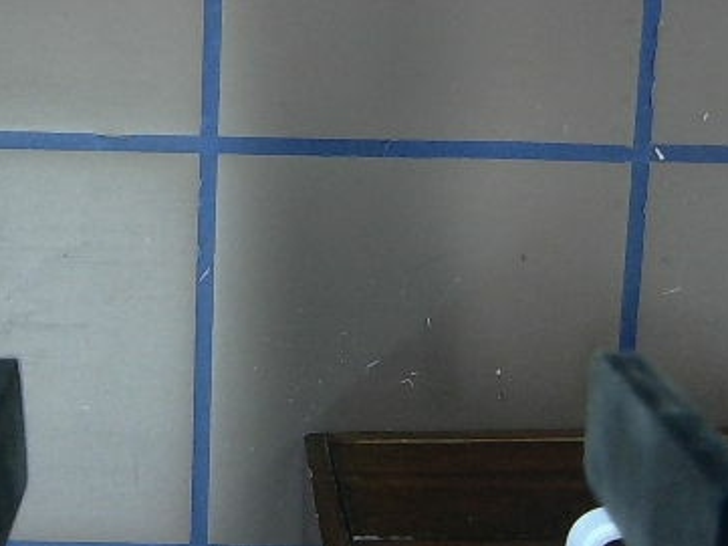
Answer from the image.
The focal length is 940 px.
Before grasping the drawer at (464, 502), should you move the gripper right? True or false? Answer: true
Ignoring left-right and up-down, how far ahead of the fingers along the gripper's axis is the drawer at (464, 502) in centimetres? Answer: about 26.4 cm
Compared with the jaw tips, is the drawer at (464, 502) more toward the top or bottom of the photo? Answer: bottom
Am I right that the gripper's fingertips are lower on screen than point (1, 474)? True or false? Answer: false
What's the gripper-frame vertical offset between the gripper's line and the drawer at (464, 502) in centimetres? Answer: down by 19.5 cm
